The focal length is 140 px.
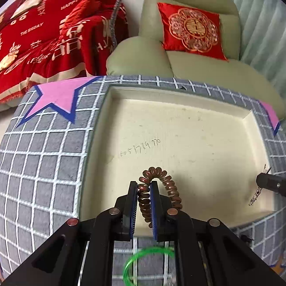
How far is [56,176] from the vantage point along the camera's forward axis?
0.16 metres

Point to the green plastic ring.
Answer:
(148, 261)

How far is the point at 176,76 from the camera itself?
448 millimetres

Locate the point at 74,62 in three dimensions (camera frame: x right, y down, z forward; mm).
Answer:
(-340, -406, 529)

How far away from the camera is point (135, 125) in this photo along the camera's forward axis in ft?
0.68

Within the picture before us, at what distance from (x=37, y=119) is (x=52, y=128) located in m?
0.06

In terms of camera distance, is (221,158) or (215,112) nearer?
(221,158)

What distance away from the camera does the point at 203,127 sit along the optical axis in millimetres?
217

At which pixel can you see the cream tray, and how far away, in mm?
[103,122], 192 mm

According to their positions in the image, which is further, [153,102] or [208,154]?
[153,102]

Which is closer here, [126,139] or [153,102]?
[126,139]

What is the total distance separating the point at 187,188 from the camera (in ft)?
0.54

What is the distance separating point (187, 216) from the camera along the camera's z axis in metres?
0.07

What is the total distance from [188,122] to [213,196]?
4.89 inches

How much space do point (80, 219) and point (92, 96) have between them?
0.22 m

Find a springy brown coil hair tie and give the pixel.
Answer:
(159,187)

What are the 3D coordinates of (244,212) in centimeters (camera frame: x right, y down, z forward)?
(16.2, 10.7, 15.0)

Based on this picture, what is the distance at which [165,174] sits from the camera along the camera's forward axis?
0.424 ft

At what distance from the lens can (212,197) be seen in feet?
0.53

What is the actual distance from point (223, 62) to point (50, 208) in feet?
3.13
